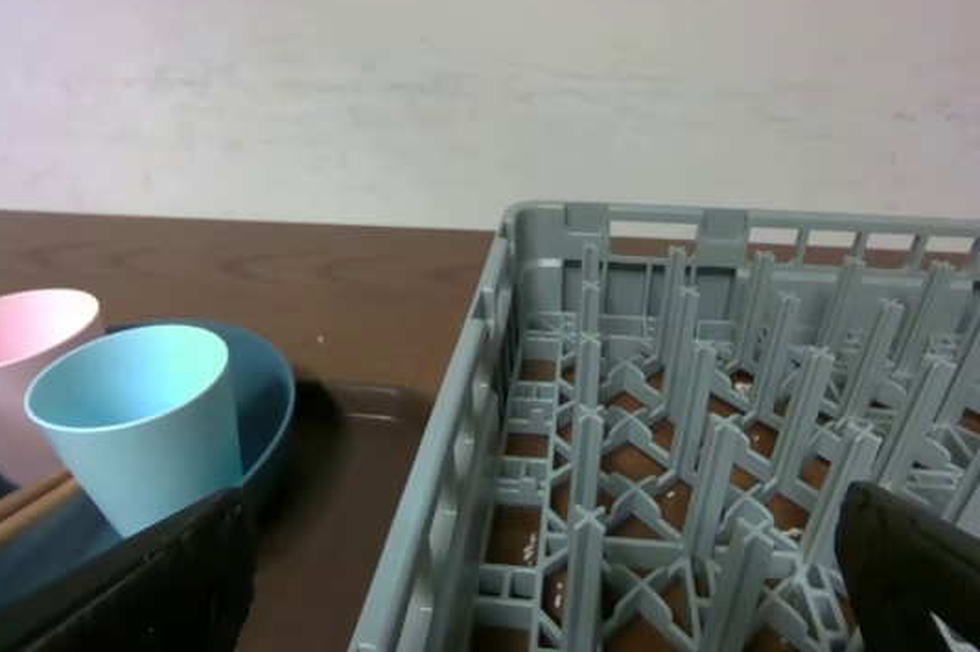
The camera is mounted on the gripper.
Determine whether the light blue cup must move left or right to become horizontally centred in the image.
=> right
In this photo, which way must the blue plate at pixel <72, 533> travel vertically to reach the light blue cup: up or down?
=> up
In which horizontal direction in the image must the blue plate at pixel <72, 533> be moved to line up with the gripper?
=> right
